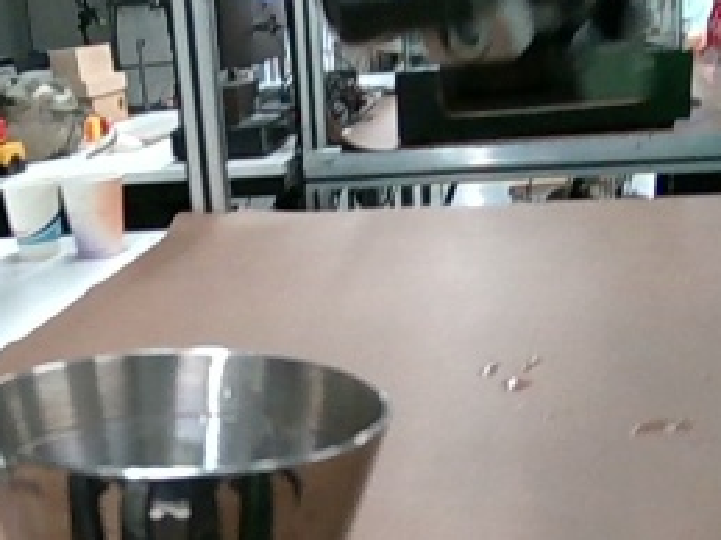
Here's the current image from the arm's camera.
Comparing how far point [82, 513] and point [65, 207] are from the camera, the farther is point [65, 207].
Judging by eye, point [563, 235] is 110.5 cm from the camera.
The distance from the camera to point [123, 324] is 87.7 cm.
Depth comparison of point [310, 254] and point [491, 54]: the farther is point [310, 254].
Measured point to point, point [491, 54] and point [82, 513] are 19.2 cm apart.
The camera's distance to point [196, 499] comes out to 9.2 cm.
